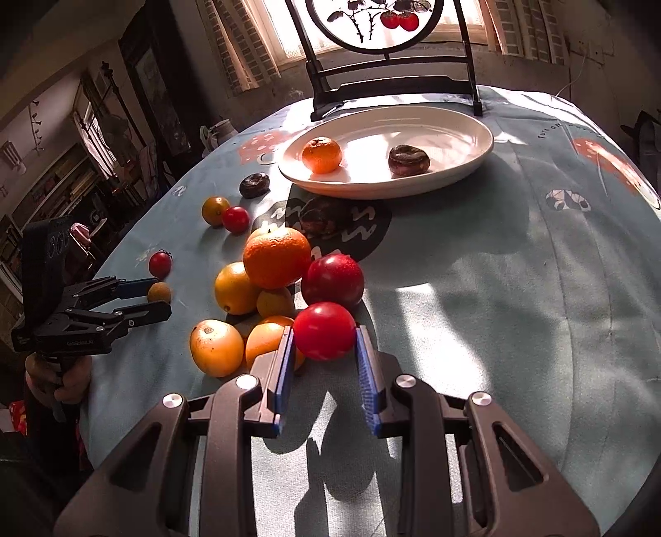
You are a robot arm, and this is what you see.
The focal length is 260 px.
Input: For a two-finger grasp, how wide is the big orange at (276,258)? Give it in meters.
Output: 0.044
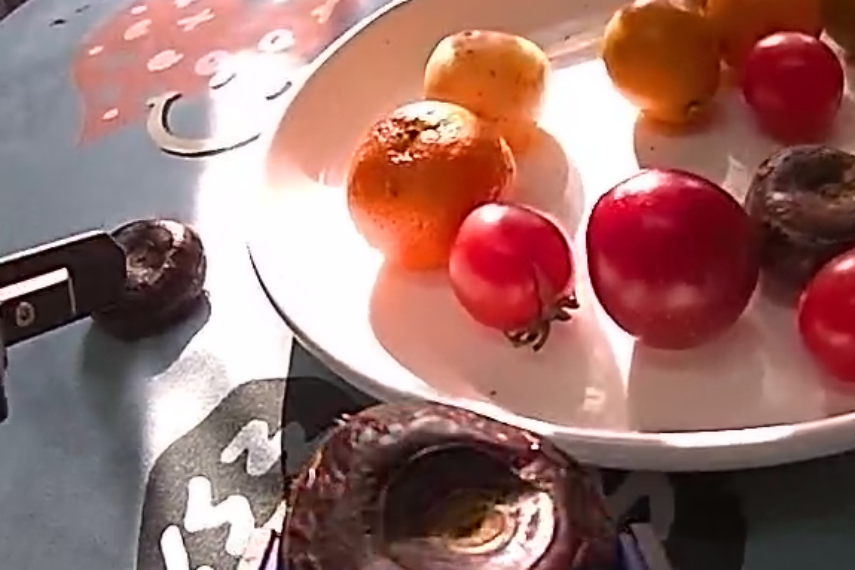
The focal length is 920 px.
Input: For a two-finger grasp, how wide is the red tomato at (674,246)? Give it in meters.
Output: 0.037
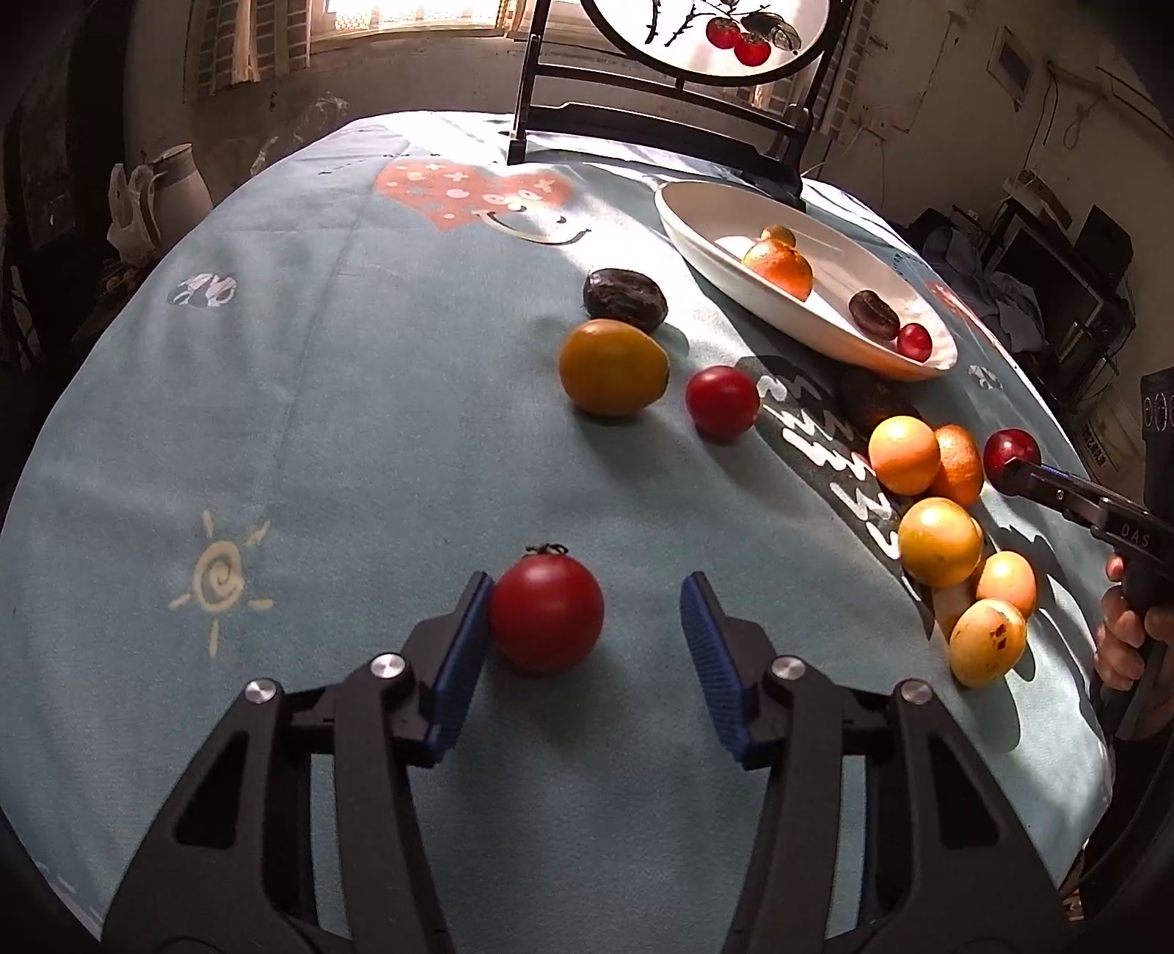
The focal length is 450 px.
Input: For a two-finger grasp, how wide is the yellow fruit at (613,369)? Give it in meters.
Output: 0.042
